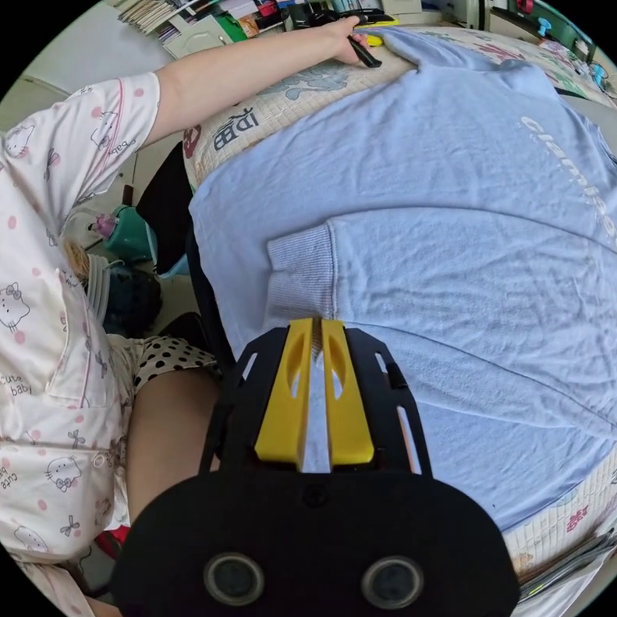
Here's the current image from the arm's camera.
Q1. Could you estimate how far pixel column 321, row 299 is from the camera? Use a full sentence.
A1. From the viewpoint of this photo, pixel column 321, row 299 is 315 millimeters away.

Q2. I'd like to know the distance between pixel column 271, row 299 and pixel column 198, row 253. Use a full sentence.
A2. The 3D distance between pixel column 271, row 299 and pixel column 198, row 253 comes to 252 millimeters.

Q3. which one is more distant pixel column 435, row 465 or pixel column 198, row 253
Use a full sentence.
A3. Between pixel column 435, row 465 and pixel column 198, row 253, the one lying at greater depth is pixel column 198, row 253.

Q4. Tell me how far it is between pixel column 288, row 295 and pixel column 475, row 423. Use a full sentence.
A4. The 3D distance between pixel column 288, row 295 and pixel column 475, row 423 comes to 343 millimeters.

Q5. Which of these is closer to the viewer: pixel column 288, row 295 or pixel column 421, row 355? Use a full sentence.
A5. Of pixel column 288, row 295 and pixel column 421, row 355, the shallower in depth is pixel column 421, row 355.

